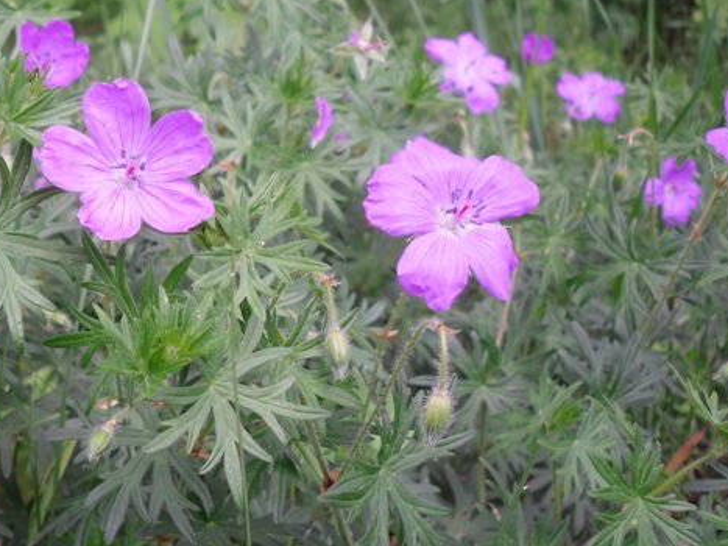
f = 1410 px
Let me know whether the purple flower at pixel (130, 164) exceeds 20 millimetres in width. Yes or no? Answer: yes
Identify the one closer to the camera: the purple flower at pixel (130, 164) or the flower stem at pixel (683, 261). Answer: Out of the purple flower at pixel (130, 164) and the flower stem at pixel (683, 261), closest to the camera is the purple flower.
